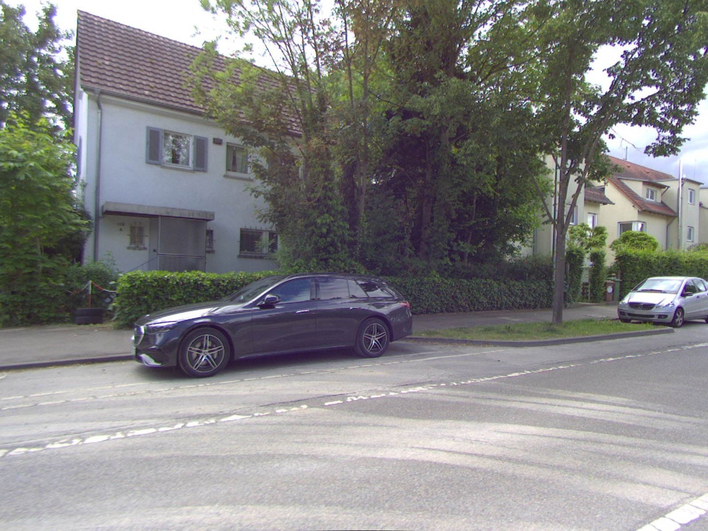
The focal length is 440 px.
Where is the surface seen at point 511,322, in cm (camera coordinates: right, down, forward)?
(429, 151, 1177)

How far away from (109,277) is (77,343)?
443 centimetres

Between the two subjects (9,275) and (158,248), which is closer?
(9,275)

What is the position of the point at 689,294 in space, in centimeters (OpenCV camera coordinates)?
(1125, 91, 1432)

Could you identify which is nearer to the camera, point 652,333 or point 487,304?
point 652,333

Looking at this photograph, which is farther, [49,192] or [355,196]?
[355,196]

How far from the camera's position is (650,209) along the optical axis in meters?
31.4

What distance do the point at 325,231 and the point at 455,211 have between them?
6324 millimetres

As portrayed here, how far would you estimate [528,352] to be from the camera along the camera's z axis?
8.05 metres

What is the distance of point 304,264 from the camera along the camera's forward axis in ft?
39.3

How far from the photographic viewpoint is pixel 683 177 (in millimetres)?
32591

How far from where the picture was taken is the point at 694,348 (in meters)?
8.77

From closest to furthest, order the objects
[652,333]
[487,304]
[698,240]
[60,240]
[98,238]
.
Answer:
[652,333] → [60,240] → [98,238] → [487,304] → [698,240]

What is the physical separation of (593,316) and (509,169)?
550cm

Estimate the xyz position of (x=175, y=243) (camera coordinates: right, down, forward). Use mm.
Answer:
(-5826, -693, 14403)

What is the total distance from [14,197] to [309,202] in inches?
284

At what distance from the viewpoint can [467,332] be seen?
9.80 metres

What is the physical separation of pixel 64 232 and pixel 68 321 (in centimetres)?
402

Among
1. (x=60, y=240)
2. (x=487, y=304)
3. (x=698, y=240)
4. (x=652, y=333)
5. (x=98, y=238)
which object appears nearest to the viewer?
(x=652, y=333)

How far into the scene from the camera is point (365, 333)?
7.79 m

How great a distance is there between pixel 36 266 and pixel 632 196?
3421 cm

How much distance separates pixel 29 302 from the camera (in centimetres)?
1123

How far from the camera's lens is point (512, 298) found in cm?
1637
